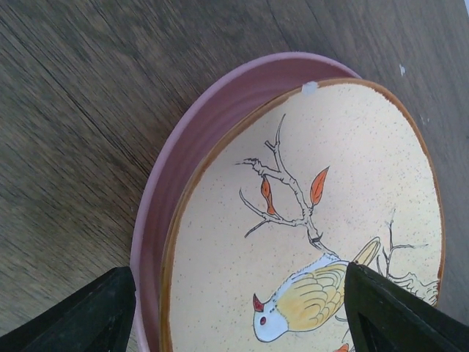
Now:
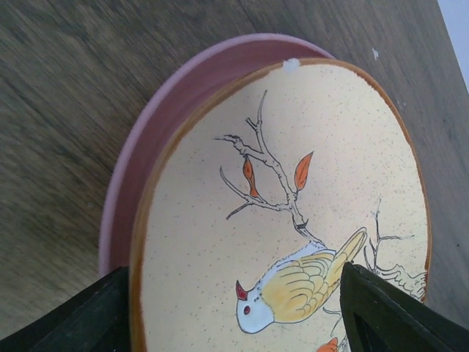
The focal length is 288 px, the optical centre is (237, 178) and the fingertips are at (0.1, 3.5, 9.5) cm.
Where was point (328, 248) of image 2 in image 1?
[342, 259]
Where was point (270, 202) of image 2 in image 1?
[286, 218]
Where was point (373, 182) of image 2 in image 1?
[388, 192]
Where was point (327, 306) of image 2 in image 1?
[340, 314]
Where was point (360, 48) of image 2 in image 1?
[388, 65]
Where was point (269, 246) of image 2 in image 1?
[284, 260]
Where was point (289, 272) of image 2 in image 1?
[303, 284]
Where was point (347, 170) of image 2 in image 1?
[362, 182]
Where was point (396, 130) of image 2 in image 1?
[413, 141]
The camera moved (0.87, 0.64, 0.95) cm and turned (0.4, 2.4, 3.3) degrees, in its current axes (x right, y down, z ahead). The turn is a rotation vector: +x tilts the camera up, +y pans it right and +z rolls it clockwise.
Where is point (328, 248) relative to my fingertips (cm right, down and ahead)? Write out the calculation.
In image 1: (342, 259)
Lens distortion: small
Corrected for the turn = (342, 259) rotated by (-0.4, -2.4, -3.3) degrees = (333, 254)
Parallax in y = 254 - 248 = 6 px, too small to triangulate
Depth ≈ 15.5 cm
Right of the camera = (x - centre x) * depth / focal length = (328 - 237) * 15.5 / 288 = 4.9 cm
Down from the camera = (y - centre y) * depth / focal length = (248 - 178) * 15.5 / 288 = 3.8 cm
From the fingertips = (right, down, depth) - fingertips = (4.9, 3.8, 15.5) - (0.1, 3.5, 9.5) = (4.8, 0.3, 6.0) cm
Between the fingers? no
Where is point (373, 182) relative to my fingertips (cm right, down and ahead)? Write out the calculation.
In image 1: (388, 192)
Lens distortion: small
Corrected for the turn = (388, 192) rotated by (-0.4, -2.4, -3.3) degrees = (374, 186)
Parallax in y = 186 - 182 = 4 px, too small to triangulate
Depth ≈ 17.2 cm
Right of the camera = (x - centre x) * depth / focal length = (373 - 237) * 17.2 / 288 = 8.1 cm
Down from the camera = (y - centre y) * depth / focal length = (182 - 178) * 17.2 / 288 = 0.2 cm
From the fingertips = (right, down, depth) - fingertips = (8.1, 0.2, 17.2) - (0.1, 3.5, 9.5) = (8.0, -3.3, 7.7) cm
Between the fingers? no
